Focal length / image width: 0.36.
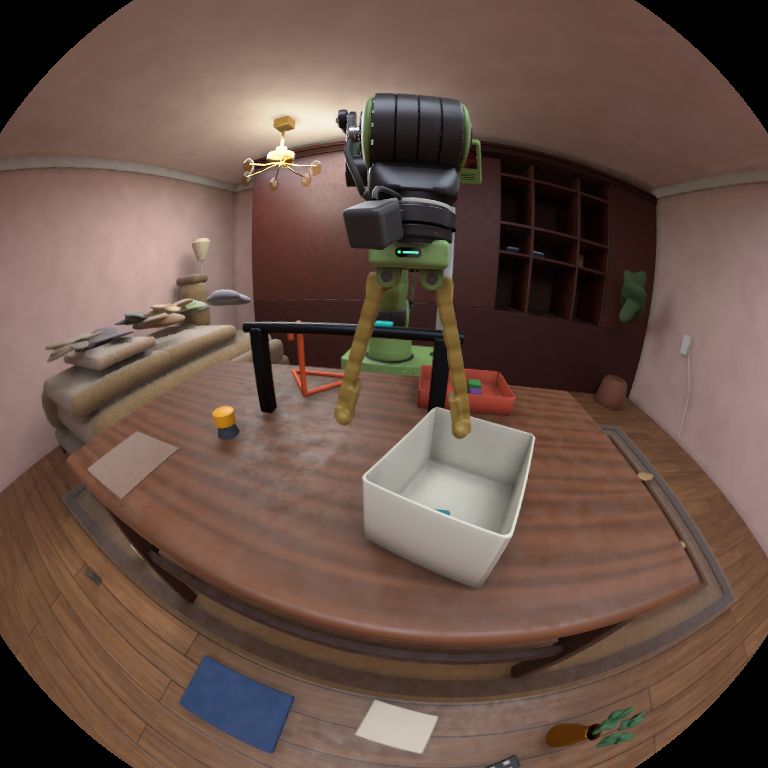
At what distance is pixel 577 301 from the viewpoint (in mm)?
2921

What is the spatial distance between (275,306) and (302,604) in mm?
3274

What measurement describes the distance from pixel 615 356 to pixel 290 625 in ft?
12.31

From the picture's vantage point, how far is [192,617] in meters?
0.60

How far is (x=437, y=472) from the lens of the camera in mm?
483

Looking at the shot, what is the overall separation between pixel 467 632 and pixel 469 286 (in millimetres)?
2811

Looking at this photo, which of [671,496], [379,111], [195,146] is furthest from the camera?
[195,146]

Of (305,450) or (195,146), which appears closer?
(305,450)

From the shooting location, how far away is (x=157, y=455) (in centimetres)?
45.5

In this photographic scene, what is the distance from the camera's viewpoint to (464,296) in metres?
2.65

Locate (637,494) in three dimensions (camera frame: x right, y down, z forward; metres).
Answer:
(0.524, 0.229, 0.367)

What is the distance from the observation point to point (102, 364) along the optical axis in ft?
3.38

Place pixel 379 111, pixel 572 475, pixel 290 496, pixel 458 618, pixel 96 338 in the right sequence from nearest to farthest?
pixel 379 111 → pixel 458 618 → pixel 290 496 → pixel 572 475 → pixel 96 338

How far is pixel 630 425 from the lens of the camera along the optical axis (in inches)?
79.73

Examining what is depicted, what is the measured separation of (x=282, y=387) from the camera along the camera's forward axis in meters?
0.82

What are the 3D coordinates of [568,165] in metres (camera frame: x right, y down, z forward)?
(1.956, -2.316, 1.803)

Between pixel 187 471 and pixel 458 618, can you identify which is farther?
pixel 187 471

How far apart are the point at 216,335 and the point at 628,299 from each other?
397.3cm

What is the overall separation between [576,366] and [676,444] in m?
1.52

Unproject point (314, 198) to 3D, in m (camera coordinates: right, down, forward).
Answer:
(-0.758, -2.022, 2.481)

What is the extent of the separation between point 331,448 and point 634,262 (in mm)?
3676

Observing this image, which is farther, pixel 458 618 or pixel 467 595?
pixel 467 595

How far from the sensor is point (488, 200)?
7.240 ft
